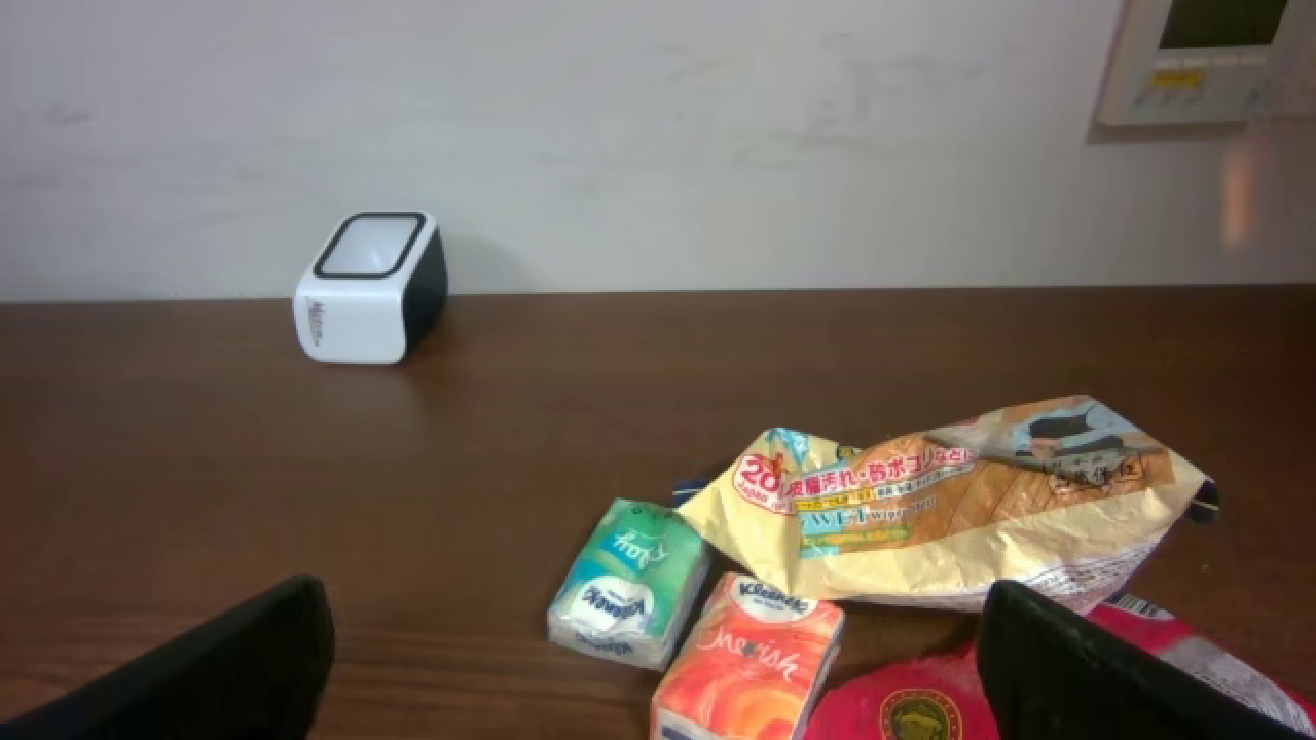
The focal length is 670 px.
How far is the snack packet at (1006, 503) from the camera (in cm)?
23.4
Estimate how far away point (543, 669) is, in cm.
28.1
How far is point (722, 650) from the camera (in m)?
0.25
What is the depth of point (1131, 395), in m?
0.45
